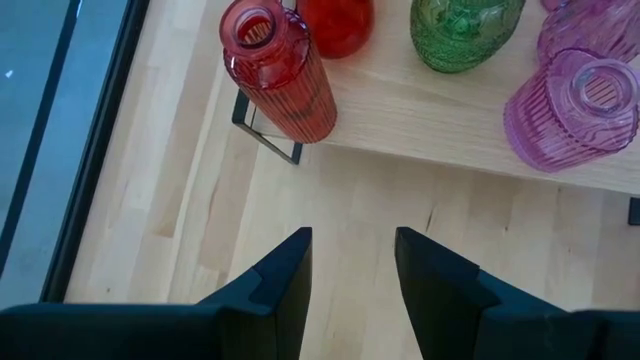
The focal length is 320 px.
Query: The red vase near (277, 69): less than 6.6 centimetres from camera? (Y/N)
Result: N
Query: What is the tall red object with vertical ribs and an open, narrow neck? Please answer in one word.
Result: Vase
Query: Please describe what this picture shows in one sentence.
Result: The picture shows red, green and purple glass vases standing on a light wooden shelf above a pale wooden surface, with dark gripper fingers visible at the bottom edge.
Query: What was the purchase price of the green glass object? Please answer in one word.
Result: Unknown
